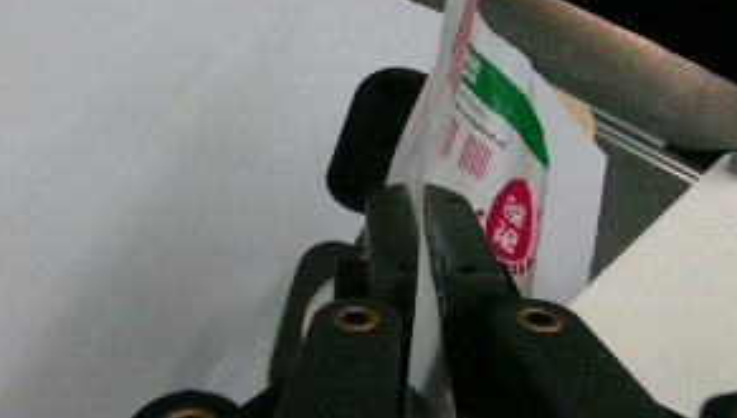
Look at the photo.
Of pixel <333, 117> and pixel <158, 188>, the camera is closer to pixel <158, 188>.
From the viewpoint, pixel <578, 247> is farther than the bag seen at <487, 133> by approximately 8.5 inches.
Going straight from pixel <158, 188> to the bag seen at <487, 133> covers 9.0 inches.
